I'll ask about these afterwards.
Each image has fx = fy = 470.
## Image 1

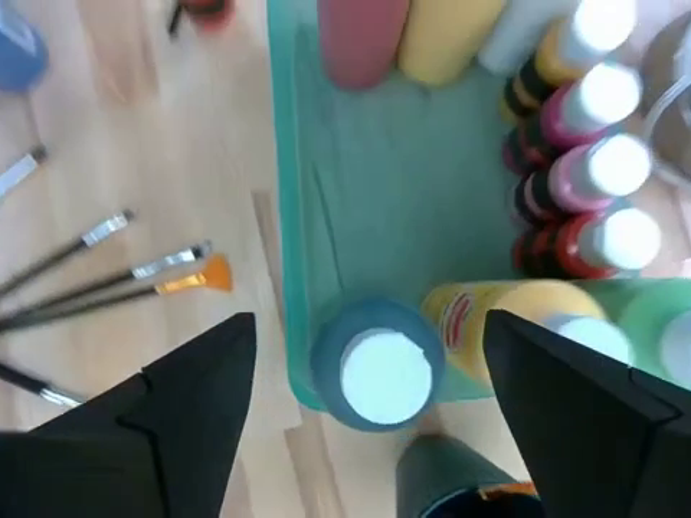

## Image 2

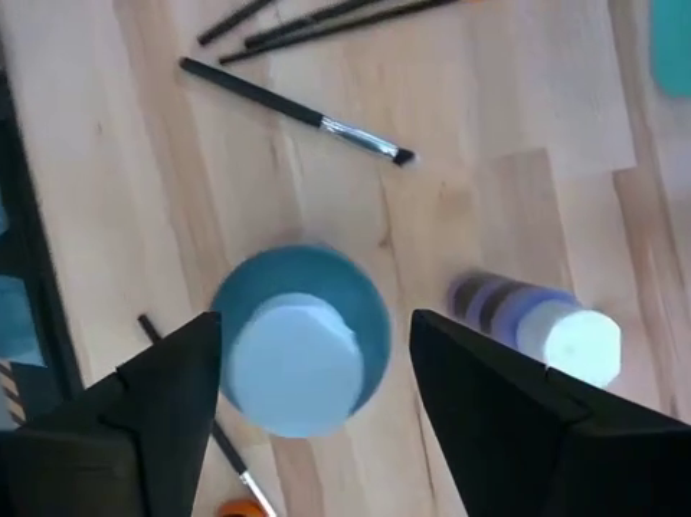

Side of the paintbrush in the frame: left.
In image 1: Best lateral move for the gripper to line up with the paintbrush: left.
